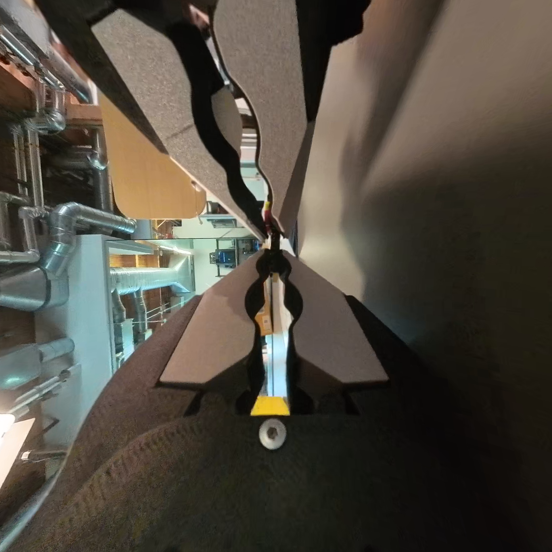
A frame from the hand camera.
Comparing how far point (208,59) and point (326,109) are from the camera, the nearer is point (208,59).
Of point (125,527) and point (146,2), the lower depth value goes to point (125,527).
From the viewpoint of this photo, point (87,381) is 2.67m away.
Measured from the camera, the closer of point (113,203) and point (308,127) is point (308,127).
